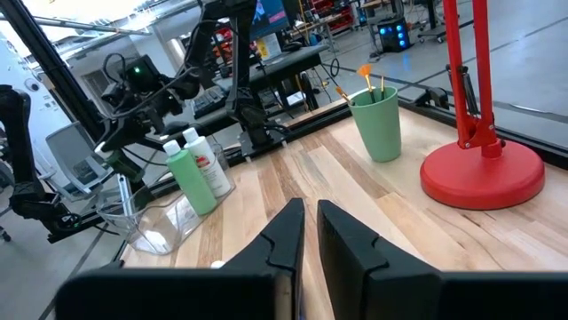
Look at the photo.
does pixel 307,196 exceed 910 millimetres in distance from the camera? No.
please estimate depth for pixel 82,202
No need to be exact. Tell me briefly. Roughly 2682 millimetres from the viewpoint.
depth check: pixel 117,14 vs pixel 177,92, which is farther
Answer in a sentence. Pixel 117,14, it's more distant.
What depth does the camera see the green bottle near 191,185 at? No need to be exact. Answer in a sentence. I'd say 588 millimetres.
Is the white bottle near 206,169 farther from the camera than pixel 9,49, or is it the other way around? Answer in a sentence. Pixel 9,49 is more distant.
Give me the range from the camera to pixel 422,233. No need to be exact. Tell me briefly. 372 millimetres from the camera.
